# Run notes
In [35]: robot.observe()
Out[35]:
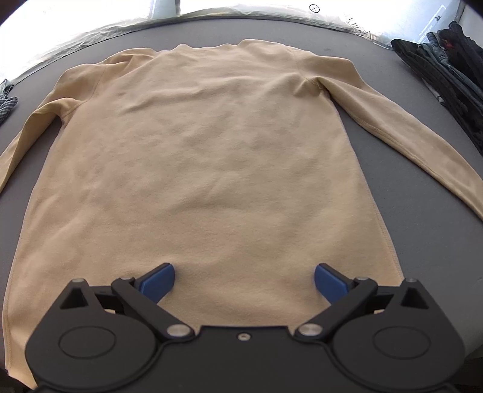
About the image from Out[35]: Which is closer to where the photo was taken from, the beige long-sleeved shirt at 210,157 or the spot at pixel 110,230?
the spot at pixel 110,230

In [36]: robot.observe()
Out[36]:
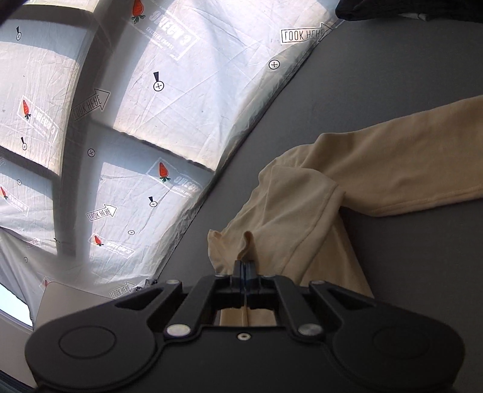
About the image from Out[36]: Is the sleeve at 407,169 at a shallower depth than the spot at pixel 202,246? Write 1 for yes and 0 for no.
1

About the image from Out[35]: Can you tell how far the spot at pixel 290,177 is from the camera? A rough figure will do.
about 19 cm

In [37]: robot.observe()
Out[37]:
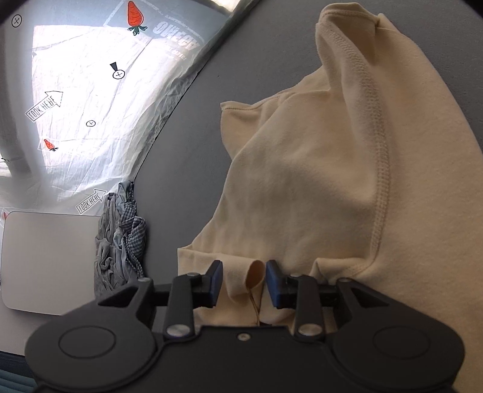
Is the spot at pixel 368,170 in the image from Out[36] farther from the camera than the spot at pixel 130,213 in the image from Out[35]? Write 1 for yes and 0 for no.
1

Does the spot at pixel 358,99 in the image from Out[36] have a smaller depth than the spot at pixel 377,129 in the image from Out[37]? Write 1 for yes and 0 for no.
0

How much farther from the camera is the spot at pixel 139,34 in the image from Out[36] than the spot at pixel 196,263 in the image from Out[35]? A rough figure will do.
20 cm

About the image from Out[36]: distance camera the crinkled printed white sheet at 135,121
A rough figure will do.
about 51 cm

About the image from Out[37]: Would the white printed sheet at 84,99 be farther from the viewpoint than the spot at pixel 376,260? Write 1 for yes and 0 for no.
1

